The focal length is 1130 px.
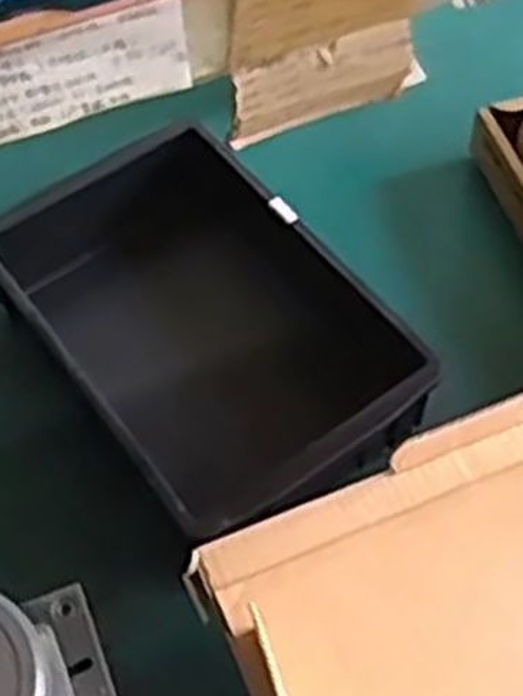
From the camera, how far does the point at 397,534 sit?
0.638m

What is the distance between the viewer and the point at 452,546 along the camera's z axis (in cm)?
63.7

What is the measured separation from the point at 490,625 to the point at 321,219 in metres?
0.385

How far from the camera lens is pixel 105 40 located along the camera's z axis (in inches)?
16.22

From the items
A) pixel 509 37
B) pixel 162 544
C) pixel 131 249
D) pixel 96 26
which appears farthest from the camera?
pixel 509 37

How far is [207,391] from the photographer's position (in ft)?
2.763

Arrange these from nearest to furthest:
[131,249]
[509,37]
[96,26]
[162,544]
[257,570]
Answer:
[96,26] → [257,570] → [162,544] → [131,249] → [509,37]

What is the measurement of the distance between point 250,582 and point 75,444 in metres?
0.218

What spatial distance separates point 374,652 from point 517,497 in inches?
4.62

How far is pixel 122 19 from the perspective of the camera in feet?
1.332

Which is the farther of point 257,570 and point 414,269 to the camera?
point 414,269

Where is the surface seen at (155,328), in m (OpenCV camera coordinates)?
(-0.078, -0.015, 0.831)

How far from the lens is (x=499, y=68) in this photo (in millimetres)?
984

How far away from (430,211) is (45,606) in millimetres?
498

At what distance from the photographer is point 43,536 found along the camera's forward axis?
0.768 metres

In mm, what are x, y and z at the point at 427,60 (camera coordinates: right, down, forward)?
(147, -254, 992)

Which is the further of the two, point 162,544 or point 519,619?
point 162,544

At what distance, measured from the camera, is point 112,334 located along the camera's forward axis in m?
0.817

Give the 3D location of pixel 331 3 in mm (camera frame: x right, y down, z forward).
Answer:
(28, -136, 440)

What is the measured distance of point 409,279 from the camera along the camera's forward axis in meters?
0.887

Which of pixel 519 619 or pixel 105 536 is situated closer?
pixel 519 619

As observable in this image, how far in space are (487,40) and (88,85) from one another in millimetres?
638

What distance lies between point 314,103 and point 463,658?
304 millimetres
